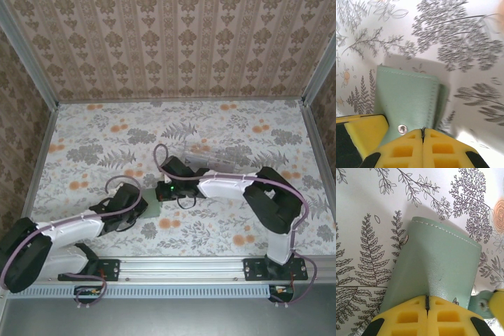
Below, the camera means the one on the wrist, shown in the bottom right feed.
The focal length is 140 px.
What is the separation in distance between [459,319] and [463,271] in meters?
0.048

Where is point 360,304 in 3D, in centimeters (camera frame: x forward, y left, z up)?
(8.4, 3.6, -3.2)

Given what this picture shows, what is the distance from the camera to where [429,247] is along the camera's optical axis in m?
0.088

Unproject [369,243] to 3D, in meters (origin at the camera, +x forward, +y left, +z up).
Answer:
(0.083, 0.030, 0.005)

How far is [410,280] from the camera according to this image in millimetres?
87

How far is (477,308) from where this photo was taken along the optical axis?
0.388 ft

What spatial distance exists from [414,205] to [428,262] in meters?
0.041

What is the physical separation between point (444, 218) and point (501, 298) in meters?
0.076

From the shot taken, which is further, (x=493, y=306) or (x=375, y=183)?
(x=493, y=306)

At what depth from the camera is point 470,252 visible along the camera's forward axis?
108mm

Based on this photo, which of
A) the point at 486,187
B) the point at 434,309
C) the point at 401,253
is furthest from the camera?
the point at 486,187

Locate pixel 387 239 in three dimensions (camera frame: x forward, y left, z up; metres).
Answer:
(0.089, 0.021, 0.008)

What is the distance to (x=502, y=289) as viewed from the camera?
0.361 ft

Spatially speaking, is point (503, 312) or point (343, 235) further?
point (503, 312)

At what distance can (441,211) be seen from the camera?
111mm

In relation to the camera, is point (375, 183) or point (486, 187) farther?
point (486, 187)

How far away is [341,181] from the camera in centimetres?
7.1

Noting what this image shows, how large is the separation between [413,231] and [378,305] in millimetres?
54

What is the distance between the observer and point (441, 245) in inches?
3.62

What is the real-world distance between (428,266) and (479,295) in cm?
6.3

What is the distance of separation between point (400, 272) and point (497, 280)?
5.90 inches

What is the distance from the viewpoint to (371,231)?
0.083 m

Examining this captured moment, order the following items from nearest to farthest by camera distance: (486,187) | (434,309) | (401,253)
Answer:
(434,309) → (401,253) → (486,187)
